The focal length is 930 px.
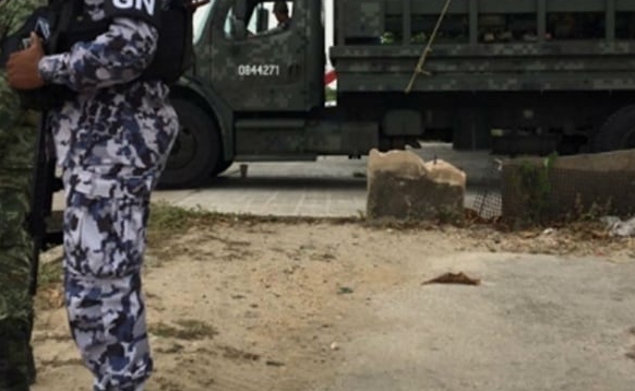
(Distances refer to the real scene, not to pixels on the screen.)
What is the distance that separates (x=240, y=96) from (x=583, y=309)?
6258 millimetres

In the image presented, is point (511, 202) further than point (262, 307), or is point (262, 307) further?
point (511, 202)

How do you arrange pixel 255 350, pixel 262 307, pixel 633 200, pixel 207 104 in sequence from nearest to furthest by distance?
pixel 255 350 → pixel 262 307 → pixel 633 200 → pixel 207 104

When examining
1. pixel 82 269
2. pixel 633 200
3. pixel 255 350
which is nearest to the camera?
pixel 82 269

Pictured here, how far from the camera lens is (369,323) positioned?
14.9 feet

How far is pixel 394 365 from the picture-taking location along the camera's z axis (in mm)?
3866

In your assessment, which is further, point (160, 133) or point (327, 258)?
point (327, 258)

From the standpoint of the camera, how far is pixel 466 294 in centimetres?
514

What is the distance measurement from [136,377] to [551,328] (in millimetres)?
2544

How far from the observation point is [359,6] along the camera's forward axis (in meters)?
9.89

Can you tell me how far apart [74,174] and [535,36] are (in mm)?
8231

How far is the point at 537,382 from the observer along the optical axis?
3.65 meters

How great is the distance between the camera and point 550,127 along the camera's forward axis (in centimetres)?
1055

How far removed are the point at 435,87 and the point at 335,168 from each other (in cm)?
453

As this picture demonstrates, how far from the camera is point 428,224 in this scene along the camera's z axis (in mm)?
7505

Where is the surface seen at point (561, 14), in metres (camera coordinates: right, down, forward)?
(2.63, -1.95, 10.06)

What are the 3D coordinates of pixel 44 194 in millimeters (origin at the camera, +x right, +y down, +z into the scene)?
(-801, -2, 2714)

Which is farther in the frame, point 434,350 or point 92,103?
point 434,350

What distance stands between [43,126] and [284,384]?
148 cm

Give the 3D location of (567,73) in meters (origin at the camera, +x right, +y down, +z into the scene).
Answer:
(2.63, -1.28, 9.83)

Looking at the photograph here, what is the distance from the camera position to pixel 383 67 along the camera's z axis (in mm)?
9939

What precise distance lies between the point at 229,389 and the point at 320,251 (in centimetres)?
291

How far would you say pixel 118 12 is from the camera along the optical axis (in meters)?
2.33
